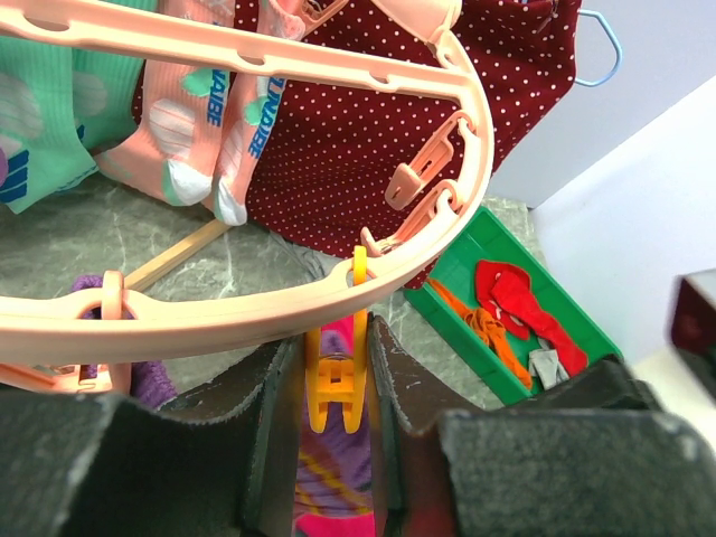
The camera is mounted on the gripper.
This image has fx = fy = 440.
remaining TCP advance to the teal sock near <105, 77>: 29.0 centimetres
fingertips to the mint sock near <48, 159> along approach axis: 23.7 centimetres
